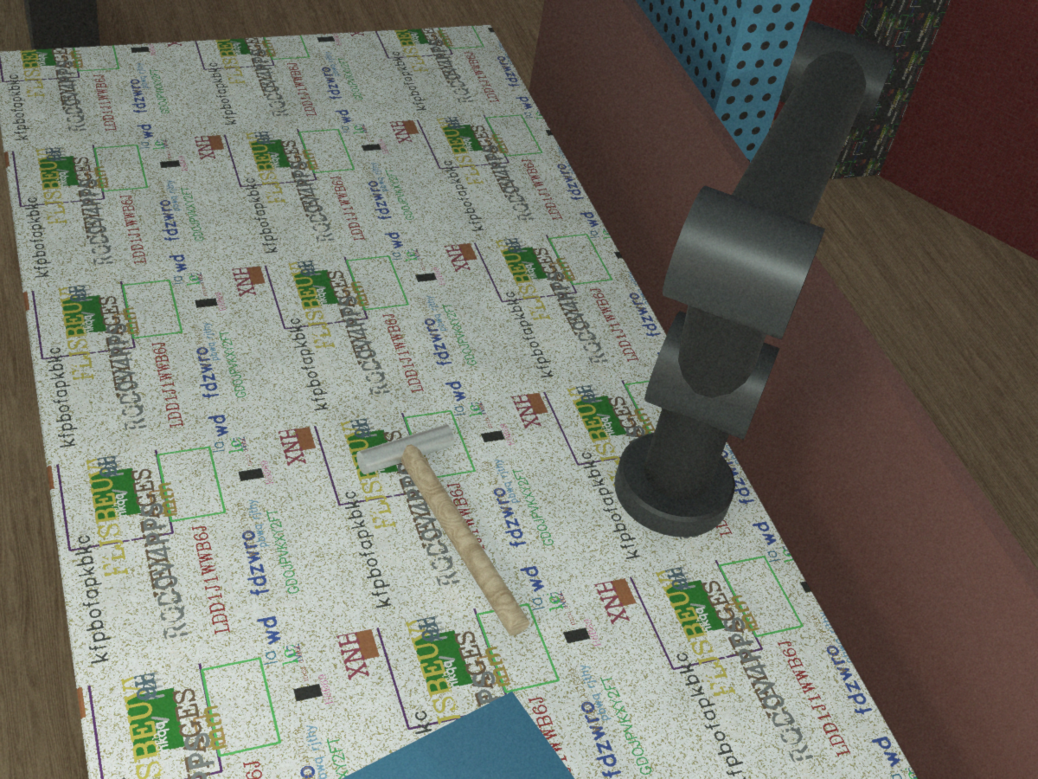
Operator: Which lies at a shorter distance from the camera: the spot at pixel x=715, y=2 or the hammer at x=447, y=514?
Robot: The hammer at x=447, y=514 is closer to the camera.
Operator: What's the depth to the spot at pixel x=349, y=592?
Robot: Depth: 1.41 m.
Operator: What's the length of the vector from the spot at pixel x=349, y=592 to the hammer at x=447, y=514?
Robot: About 0.14 m apart.
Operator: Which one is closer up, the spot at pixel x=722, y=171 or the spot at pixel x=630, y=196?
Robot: I'd say the spot at pixel x=722, y=171.
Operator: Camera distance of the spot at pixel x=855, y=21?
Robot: I'd estimate 3.29 m.
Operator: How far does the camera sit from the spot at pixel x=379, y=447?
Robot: The depth is 1.52 m.
